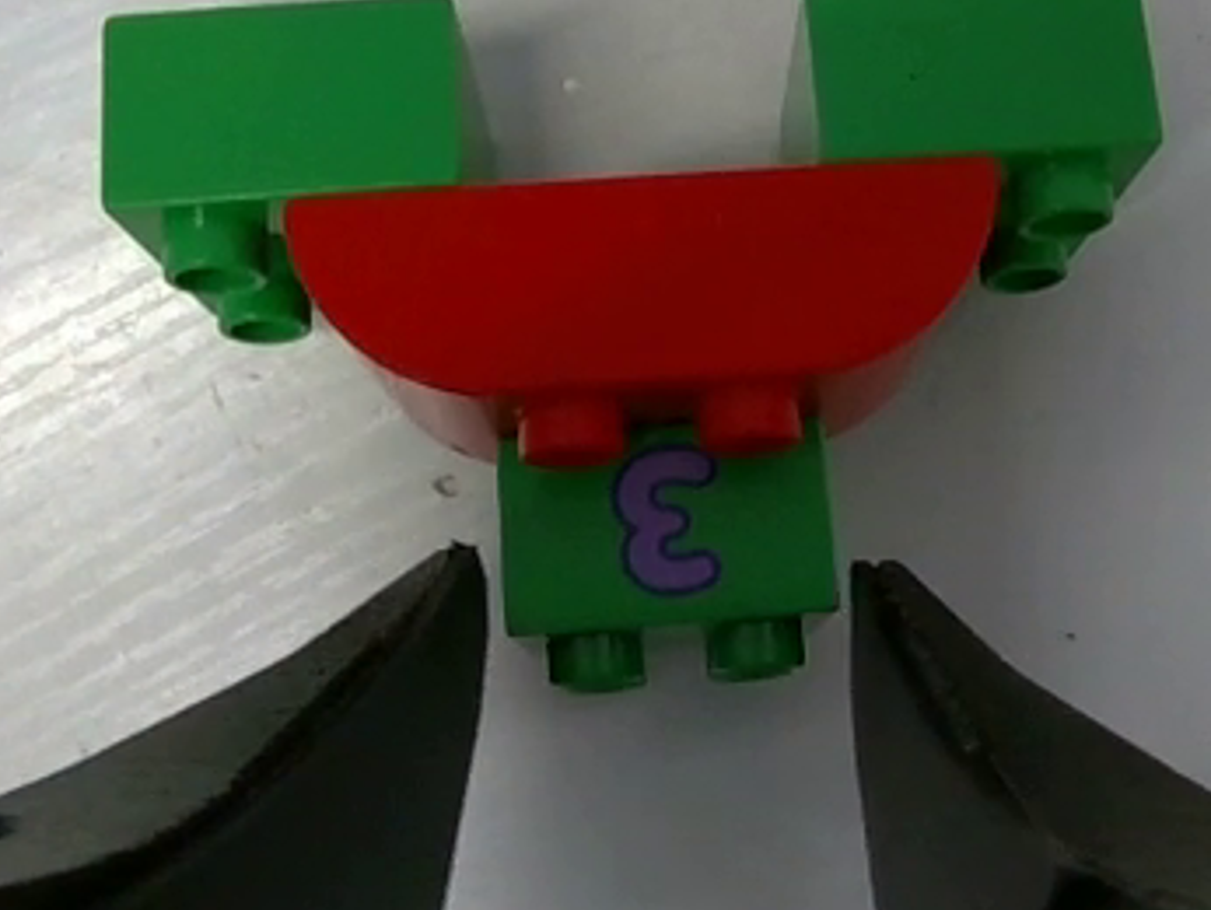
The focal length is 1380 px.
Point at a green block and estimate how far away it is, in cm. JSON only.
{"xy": [663, 540], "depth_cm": 13.0}
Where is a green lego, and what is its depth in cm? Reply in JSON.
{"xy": [243, 110], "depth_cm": 12.4}
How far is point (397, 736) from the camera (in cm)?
11.2
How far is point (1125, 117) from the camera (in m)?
0.12
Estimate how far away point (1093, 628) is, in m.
0.17
